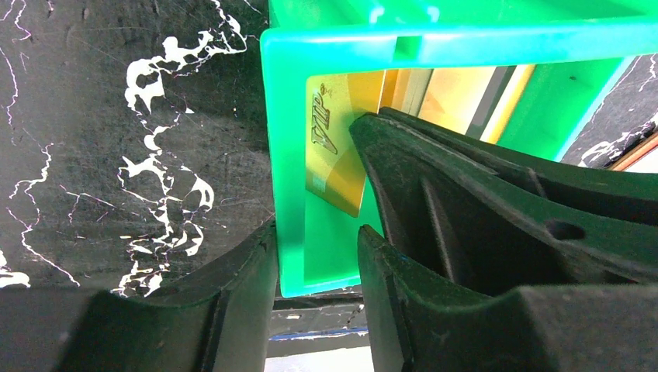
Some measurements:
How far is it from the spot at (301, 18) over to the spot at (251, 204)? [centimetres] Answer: ~14.8 centimeters
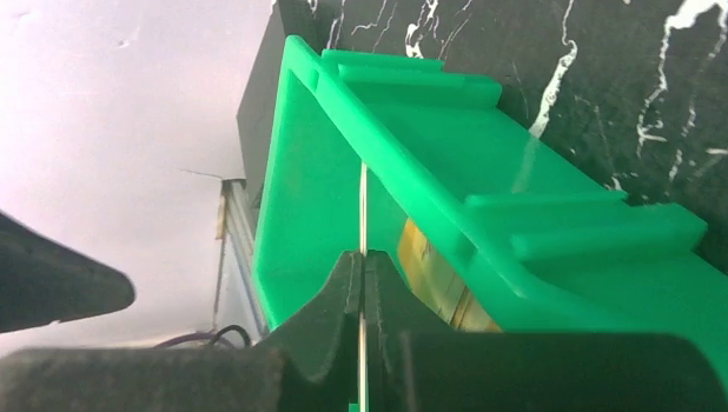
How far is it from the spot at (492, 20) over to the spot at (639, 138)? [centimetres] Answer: ~8.2 centimeters
